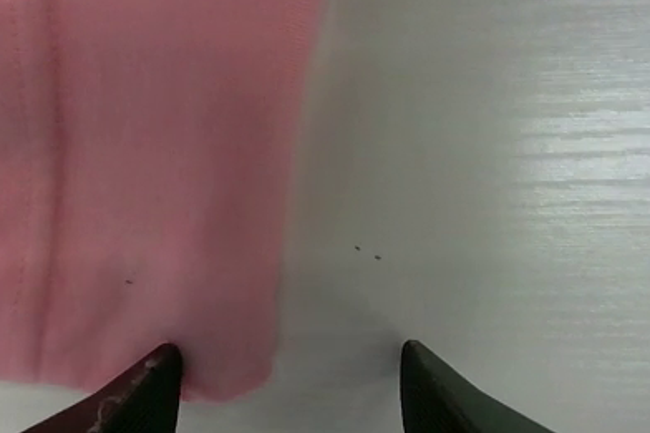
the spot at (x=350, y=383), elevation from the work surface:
0.0 centimetres.
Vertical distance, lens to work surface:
13.3 centimetres.
